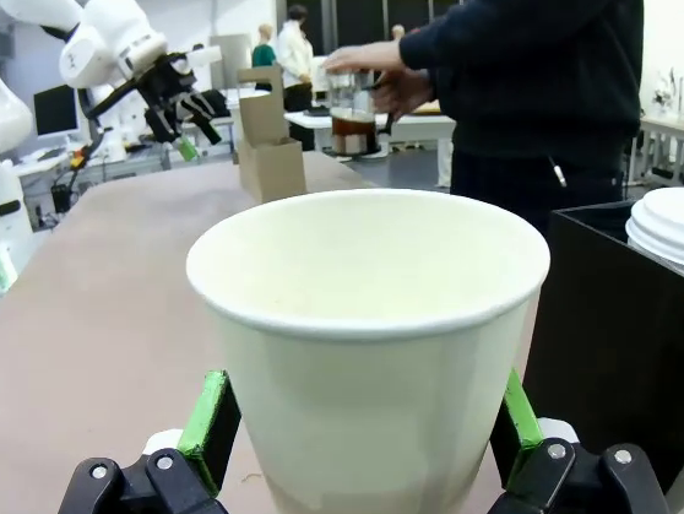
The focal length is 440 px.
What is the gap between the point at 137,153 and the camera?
2311mm

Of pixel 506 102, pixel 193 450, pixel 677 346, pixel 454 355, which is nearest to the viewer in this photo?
pixel 454 355

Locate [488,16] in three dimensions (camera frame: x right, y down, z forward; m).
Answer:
(0.180, -0.297, 0.476)

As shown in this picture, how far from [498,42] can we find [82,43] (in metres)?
0.638

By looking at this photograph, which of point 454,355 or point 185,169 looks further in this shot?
point 185,169

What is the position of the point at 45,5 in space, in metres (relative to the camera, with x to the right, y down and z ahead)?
(-0.565, -0.485, 0.621)

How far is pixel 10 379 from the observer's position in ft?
0.994

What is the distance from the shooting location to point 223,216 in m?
0.679

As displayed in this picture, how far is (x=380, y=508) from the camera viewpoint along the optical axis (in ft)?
0.287

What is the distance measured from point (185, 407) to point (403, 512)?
0.233 metres

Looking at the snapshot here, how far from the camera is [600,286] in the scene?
6.47 inches

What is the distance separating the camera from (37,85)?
15.612 feet

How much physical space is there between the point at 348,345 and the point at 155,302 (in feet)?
1.347

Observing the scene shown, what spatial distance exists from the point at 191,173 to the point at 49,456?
0.852 metres

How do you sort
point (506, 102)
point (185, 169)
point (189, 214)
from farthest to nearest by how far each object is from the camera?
point (185, 169)
point (189, 214)
point (506, 102)

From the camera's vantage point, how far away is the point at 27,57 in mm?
4577

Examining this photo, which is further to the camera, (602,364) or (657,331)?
(602,364)

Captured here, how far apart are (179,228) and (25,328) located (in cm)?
29.1

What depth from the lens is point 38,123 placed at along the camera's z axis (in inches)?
106.10

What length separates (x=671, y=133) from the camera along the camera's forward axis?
337.9 cm

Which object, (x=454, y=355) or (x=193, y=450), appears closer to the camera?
(x=454, y=355)

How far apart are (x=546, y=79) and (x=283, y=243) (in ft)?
1.788

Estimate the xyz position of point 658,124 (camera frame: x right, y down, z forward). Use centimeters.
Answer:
(313.9, -133.3, 350.9)
